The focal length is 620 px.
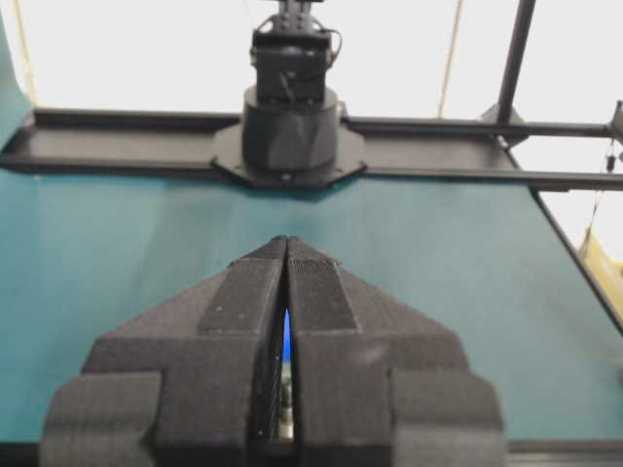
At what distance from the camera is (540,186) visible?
0.801m

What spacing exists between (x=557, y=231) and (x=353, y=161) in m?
0.265

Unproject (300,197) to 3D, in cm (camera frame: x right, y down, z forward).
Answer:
(0.0, -4.0, 76.1)

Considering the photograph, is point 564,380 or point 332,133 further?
point 332,133

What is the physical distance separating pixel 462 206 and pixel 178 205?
340 mm

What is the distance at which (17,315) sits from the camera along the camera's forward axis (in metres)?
0.560

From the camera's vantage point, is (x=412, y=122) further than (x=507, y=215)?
Yes

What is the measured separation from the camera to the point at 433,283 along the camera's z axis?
612mm

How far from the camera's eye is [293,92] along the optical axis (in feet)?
2.353

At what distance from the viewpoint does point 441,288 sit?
0.606 metres

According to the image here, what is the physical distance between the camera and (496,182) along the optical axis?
31.57 inches

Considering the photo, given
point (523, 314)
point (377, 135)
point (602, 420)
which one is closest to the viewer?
point (602, 420)

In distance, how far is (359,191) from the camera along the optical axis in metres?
0.777

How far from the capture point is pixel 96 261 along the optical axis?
63.5cm

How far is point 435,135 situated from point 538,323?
0.437 m

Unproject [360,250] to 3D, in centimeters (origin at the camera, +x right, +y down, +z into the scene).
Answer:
(6.4, 2.2, 66.1)

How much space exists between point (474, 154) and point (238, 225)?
37.8cm

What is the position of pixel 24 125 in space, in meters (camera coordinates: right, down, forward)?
(-0.418, -0.158, 0.936)

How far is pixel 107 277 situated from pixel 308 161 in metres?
0.288

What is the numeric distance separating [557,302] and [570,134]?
45.8 cm

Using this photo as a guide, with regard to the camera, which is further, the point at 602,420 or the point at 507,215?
the point at 507,215

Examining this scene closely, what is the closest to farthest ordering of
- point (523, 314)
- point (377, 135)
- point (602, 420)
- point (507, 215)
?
point (602, 420)
point (523, 314)
point (507, 215)
point (377, 135)

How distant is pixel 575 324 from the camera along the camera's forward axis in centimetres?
56.0
